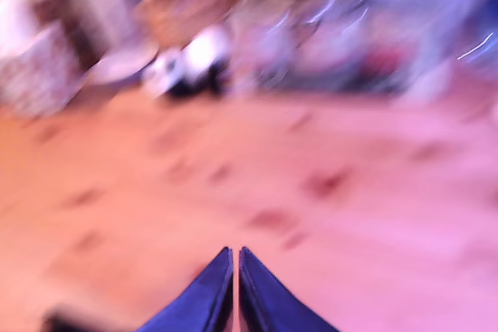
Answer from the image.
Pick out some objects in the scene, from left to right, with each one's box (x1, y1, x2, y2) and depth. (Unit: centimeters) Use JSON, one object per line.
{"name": "white plate", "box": [88, 44, 158, 85], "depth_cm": 80.7}
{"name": "panda figurine", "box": [142, 26, 232, 100], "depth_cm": 68.3}
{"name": "black object", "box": [168, 63, 227, 102], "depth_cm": 68.5}

